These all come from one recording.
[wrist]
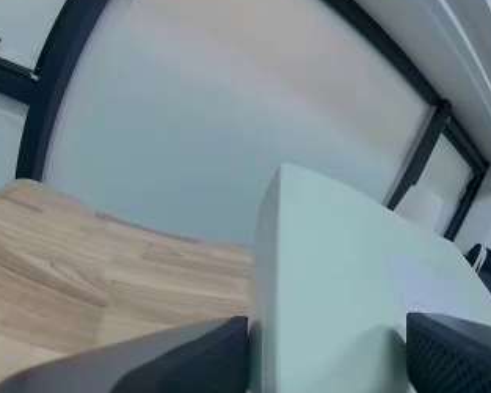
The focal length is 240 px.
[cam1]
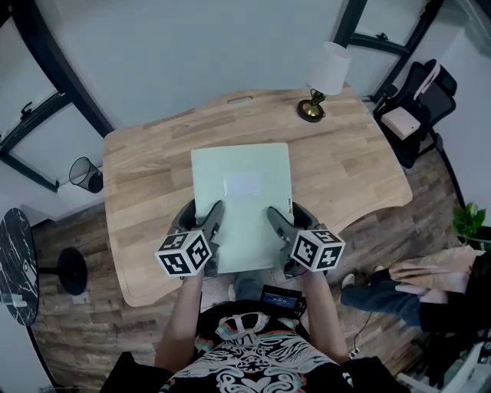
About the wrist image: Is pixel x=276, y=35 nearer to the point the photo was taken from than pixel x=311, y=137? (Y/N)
Y.
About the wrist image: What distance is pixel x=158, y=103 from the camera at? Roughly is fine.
0.86m.
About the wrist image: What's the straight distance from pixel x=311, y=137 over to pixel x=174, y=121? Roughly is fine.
0.55m.
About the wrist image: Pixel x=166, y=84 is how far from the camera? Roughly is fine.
0.85m.
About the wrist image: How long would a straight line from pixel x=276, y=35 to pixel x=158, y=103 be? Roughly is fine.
0.51m.
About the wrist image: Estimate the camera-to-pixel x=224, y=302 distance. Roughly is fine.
0.43m.
